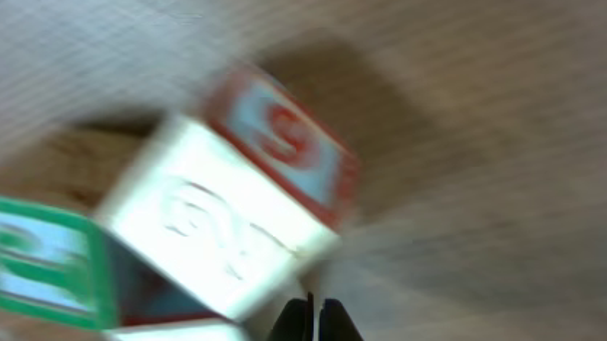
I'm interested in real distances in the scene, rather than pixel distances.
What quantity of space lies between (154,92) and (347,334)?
64 mm

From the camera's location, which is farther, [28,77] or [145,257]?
[28,77]

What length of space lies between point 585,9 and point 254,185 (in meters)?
0.06

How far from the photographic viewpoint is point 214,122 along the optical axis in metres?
0.07

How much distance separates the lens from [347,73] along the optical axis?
0.300 feet

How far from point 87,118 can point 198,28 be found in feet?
0.12

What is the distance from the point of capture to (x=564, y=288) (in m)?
0.10

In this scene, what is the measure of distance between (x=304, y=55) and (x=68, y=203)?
0.169 feet

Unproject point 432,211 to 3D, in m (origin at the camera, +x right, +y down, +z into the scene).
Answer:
(0.028, 0.009, 0.102)

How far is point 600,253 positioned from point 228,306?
0.255 feet

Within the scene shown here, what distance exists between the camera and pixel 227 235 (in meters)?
0.08

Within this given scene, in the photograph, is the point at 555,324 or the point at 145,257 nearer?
the point at 145,257

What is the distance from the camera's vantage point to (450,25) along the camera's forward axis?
83 millimetres

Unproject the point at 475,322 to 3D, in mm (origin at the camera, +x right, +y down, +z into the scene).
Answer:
(42, 37, 115)

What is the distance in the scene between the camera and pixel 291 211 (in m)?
0.07

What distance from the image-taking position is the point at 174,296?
3.81 inches

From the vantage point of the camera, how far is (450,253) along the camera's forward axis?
107mm

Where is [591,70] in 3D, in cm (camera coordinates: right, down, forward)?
(5.1, -1.8, 8.2)

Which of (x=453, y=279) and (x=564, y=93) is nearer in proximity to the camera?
(x=564, y=93)

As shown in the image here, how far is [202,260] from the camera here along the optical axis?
0.08 m
